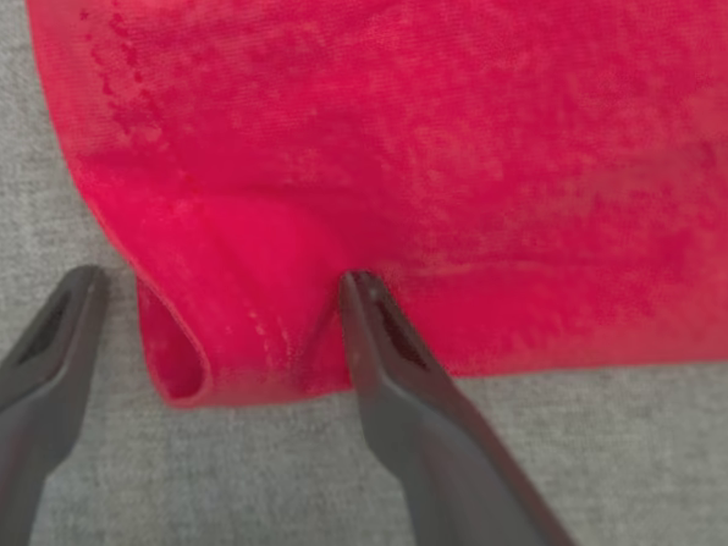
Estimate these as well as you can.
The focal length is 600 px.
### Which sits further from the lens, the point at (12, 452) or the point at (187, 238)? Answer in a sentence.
Looking at the point at (187, 238) and the point at (12, 452), the one further back is the point at (187, 238).

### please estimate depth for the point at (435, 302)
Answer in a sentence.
In camera coordinates, the point at (435, 302) has a depth of 102 mm.

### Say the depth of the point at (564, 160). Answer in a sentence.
From the lens, the point at (564, 160) is about 98 mm away.

